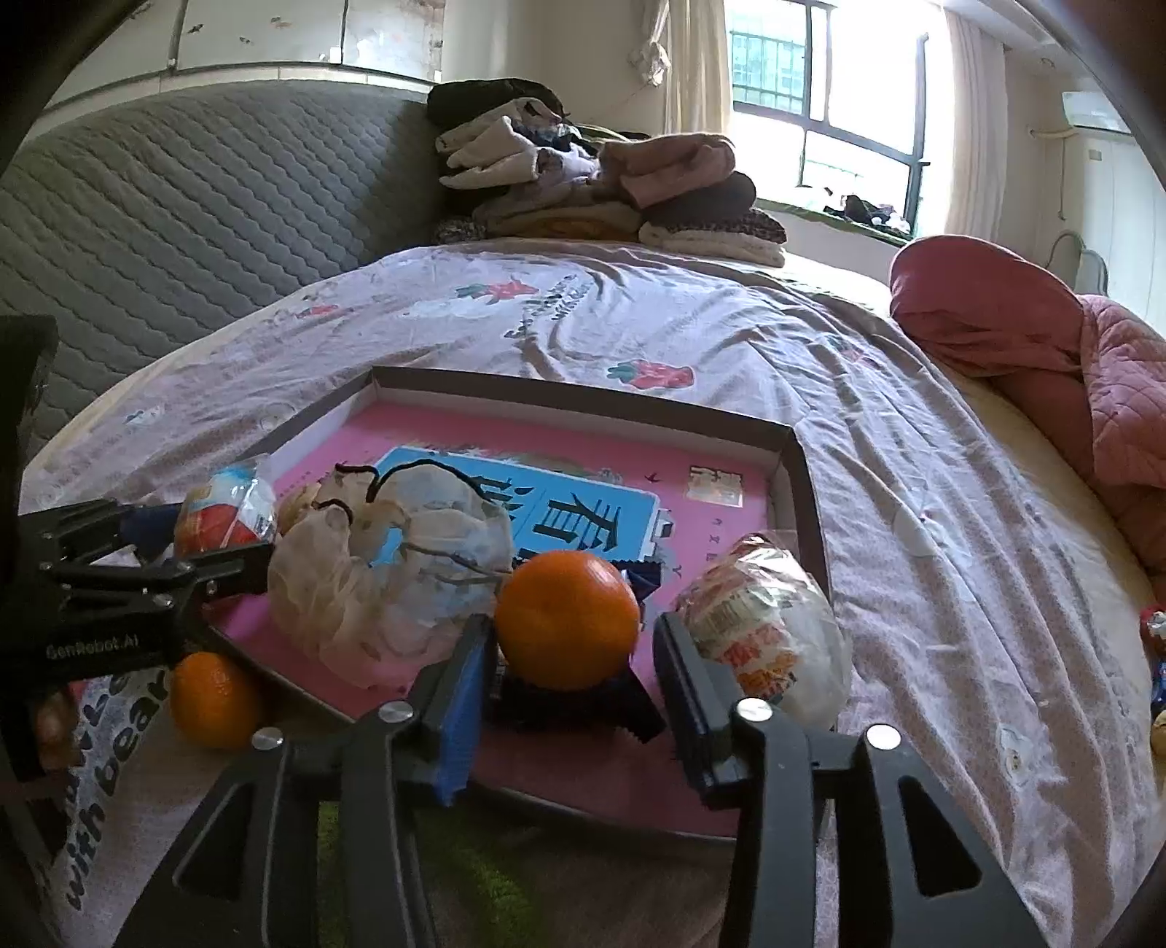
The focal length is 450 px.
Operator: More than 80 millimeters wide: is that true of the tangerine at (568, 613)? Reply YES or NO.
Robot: NO
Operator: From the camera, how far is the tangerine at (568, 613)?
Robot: Approx. 106 millimeters
